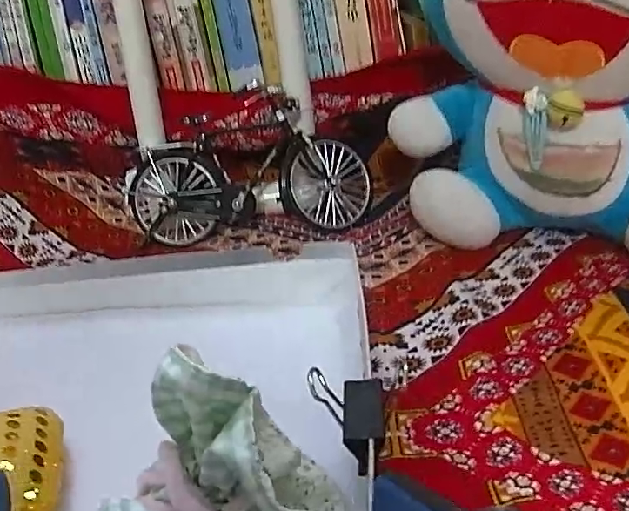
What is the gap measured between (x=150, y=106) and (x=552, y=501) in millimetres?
367

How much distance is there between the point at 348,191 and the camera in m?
0.459

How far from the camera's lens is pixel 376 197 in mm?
477

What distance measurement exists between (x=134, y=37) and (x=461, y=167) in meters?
0.240

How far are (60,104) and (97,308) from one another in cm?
18.4

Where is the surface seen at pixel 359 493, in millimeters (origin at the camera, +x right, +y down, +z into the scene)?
(18, 85, 224)

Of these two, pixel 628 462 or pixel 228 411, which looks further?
pixel 628 462

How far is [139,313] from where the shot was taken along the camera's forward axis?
0.362 m

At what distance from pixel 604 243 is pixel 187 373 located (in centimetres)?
31.4

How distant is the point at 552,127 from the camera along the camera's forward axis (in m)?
0.363

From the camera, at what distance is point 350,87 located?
0.466 m

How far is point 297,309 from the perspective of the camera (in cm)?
35.2

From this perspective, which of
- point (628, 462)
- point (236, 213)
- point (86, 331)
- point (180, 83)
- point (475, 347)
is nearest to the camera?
point (628, 462)

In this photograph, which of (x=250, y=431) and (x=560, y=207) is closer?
(x=250, y=431)

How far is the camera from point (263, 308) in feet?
1.168

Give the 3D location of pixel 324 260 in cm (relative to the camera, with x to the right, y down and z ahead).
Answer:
(0.6, 0.3, 35.4)

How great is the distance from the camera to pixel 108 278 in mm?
362

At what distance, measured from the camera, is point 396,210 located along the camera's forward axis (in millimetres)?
470

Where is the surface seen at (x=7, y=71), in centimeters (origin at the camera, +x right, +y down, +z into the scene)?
(-22.5, -14.4, 43.6)

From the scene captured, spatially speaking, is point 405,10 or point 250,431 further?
point 405,10

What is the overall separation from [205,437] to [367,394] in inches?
2.72

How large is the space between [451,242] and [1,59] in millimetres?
353

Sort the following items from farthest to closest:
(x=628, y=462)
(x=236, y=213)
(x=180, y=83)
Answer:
(x=180, y=83)
(x=236, y=213)
(x=628, y=462)
